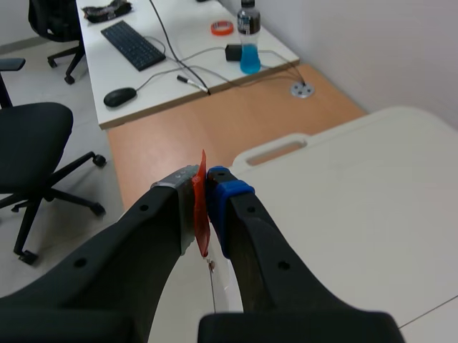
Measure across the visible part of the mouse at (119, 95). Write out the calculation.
Actual span ≈ 10.3 cm
Edge pixels: (104, 103), (134, 89)
Span in pixels = √((134 − 104)² + (103 − 89)²) = 33 px
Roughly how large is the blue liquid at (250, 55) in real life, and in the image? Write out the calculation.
Actual span ≈ 9.1 cm
Edge pixels: (250, 44), (250, 73)
Span in pixels = 73 − 44 = 29 px
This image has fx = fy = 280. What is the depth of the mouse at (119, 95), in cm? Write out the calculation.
Depth = focal length × actual span ÷ span in pixels = 280 × 10.3 ÷ 33 = 87.4 cm
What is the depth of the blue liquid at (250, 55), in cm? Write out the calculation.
Depth = focal length × actual span ÷ span in pixels = 280 × 9.1 ÷ 29 = 87.9 cm
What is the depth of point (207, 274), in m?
0.339
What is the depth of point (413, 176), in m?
0.401
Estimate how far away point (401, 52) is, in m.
0.623
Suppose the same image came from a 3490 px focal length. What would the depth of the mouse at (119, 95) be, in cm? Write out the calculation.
Depth = focal length × actual span ÷ span in pixels = 3490 × 10.3 ÷ 33 = 1089.3 cm
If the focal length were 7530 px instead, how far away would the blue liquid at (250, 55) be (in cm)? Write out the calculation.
Depth = focal length × actual span ÷ span in pixels = 7530 × 9.1 ÷ 29 = 2362.9 cm
